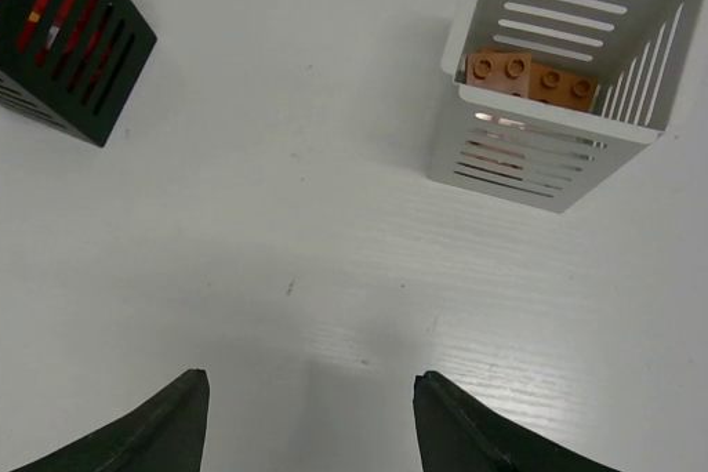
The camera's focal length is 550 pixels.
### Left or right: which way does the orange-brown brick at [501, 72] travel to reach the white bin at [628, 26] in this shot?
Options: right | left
right

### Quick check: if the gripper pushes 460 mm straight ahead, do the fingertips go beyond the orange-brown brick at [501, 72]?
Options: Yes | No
Yes

